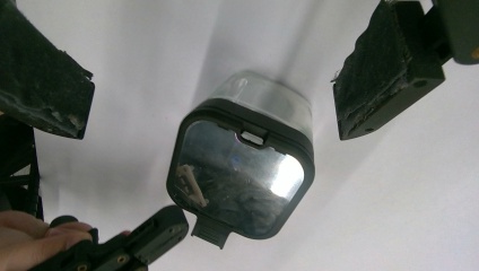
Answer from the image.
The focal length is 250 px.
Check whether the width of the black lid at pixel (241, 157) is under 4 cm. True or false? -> False
